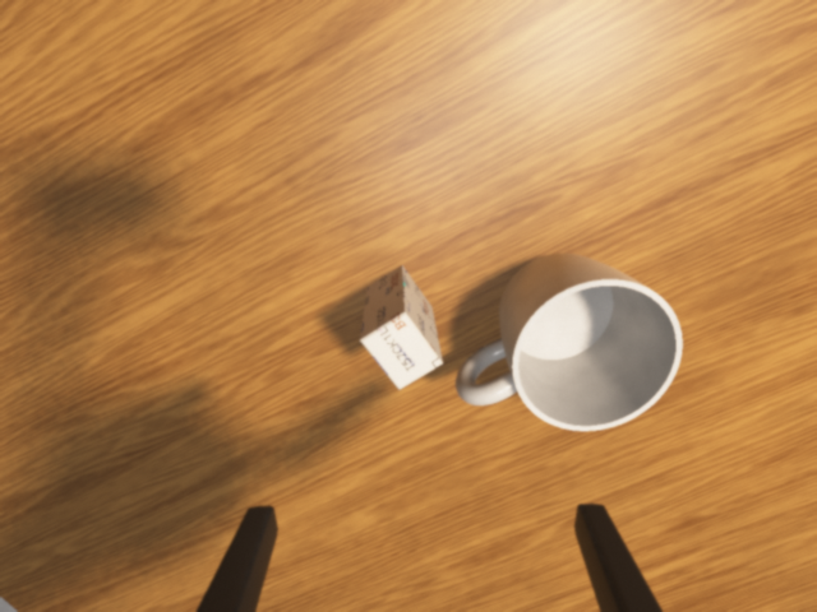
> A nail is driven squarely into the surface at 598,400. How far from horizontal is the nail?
3°
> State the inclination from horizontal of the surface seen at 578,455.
0°
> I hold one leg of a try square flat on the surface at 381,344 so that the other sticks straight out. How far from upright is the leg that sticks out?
0°
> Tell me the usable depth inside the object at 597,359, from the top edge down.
55 mm
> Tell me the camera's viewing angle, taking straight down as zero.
22°
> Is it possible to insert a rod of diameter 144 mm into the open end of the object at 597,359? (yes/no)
no
